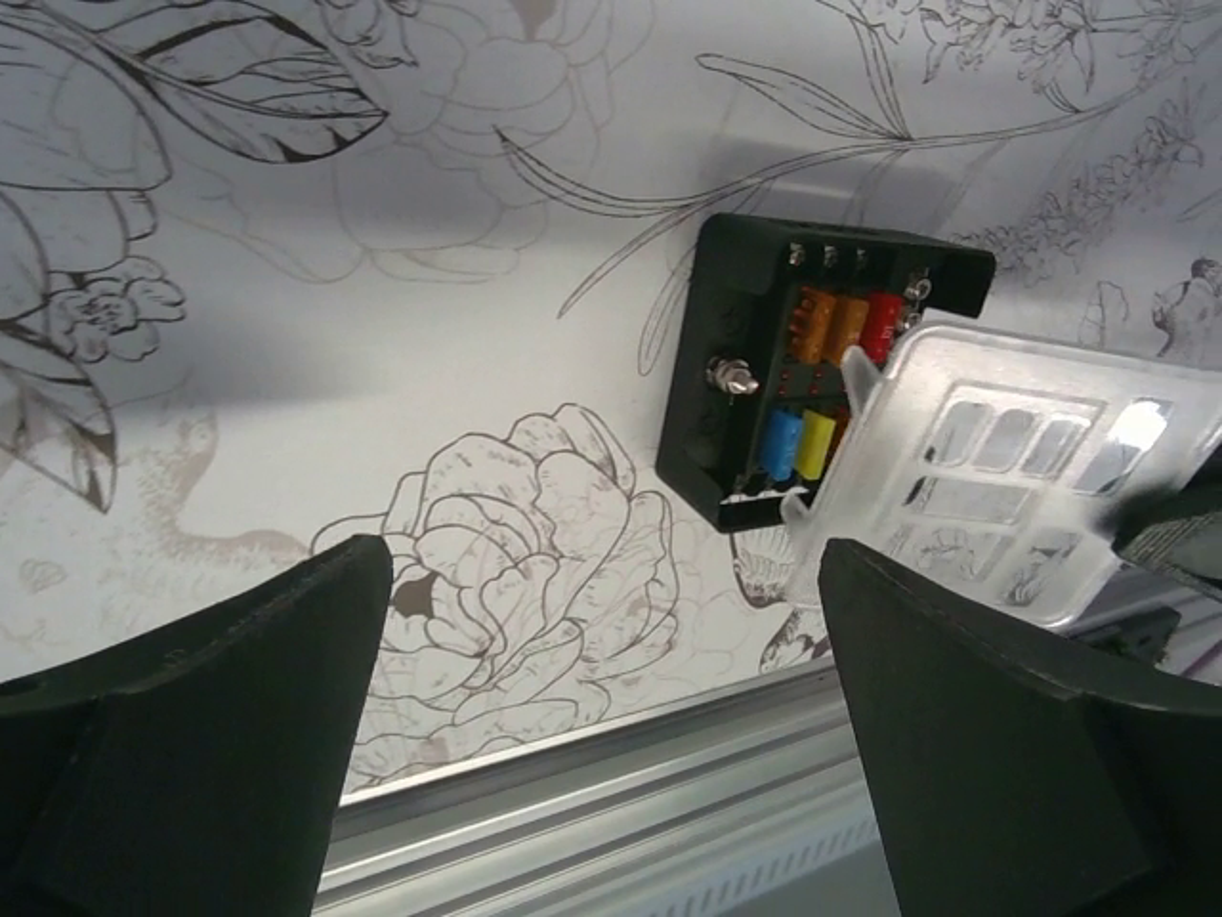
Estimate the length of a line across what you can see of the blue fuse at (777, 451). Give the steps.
True size ≈ 1.9 cm
Opposite edges: (771, 477), (787, 412)
Size in the image = sqrt((787 - 771)^2 + (477 - 412)^2) = 67 px
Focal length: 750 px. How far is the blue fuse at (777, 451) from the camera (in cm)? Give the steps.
Depth = focal length * true size / size in the image = 750 * 1.9 / 67 = 21.3 cm
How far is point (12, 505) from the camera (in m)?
0.16
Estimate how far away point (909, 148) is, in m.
0.23
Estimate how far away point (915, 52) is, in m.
0.21
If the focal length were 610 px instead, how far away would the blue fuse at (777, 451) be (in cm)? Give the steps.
Depth = focal length * true size / size in the image = 610 * 1.9 / 67 = 17.3 cm
